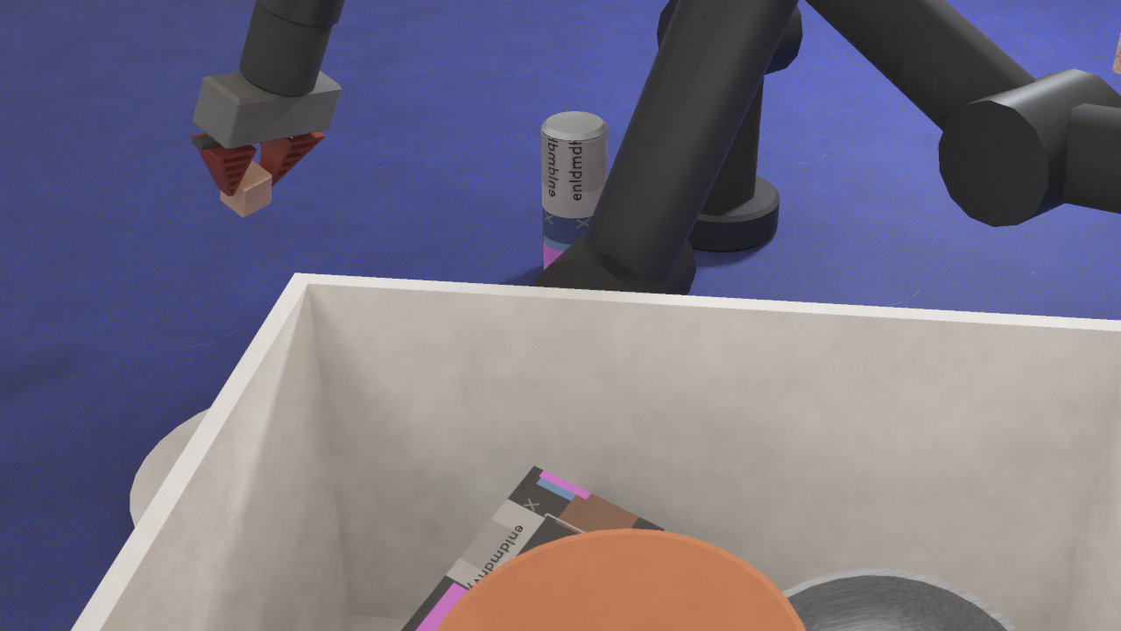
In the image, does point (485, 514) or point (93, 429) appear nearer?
point (485, 514)

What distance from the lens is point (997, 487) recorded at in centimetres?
61.8

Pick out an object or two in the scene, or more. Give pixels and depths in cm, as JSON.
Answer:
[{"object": "can", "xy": [571, 177], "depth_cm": 99.3}]

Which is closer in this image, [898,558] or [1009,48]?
[898,558]

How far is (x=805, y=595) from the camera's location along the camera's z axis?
489 mm

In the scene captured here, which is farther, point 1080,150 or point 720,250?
point 720,250

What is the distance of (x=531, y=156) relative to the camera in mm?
1268

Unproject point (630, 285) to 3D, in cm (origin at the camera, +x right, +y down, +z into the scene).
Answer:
(4.4, -1.9, 79.5)

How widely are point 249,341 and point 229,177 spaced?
0.128 metres

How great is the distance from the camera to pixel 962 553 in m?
0.642

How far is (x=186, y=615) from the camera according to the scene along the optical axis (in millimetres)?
486

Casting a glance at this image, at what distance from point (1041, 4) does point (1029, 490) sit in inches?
48.48

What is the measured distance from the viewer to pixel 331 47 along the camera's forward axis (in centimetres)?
154.8

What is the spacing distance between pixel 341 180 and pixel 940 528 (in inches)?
29.57

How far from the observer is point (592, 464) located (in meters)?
0.643

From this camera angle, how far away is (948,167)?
2.662ft

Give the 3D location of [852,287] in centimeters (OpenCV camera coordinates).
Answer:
(24.0, -2.3, 104.0)

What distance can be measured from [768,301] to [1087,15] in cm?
125.1
